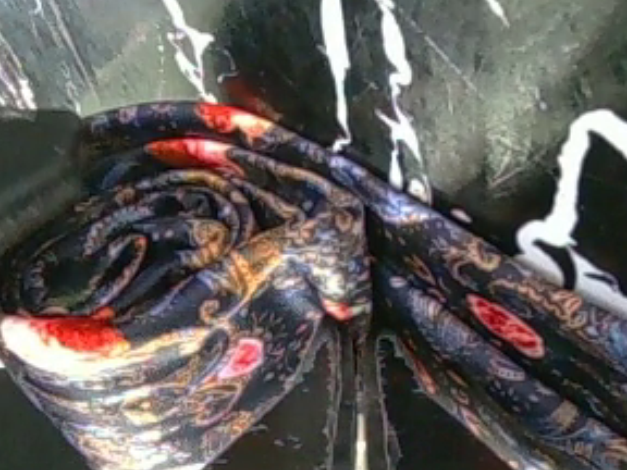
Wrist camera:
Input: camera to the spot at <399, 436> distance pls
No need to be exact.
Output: ~0.09 m
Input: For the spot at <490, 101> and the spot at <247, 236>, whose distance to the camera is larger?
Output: the spot at <247, 236>
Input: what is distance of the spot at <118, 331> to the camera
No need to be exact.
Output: ~0.12 m
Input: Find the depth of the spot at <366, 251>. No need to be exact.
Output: ~0.13 m
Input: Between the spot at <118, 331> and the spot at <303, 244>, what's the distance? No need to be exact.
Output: ~0.03 m
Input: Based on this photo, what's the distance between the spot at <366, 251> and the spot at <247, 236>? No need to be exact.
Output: ~0.02 m
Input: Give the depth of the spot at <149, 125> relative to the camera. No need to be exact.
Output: ~0.14 m
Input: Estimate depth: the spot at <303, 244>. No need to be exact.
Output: ~0.12 m
